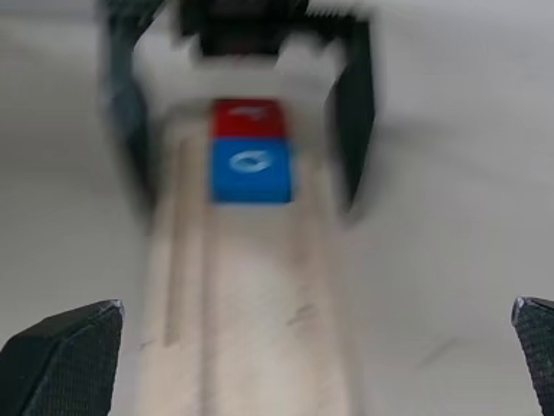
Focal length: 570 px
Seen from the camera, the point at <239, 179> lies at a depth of 8.5 inches.
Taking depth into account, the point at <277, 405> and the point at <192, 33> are 5.4 inches apart.
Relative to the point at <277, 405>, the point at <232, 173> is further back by 2.4 inches.
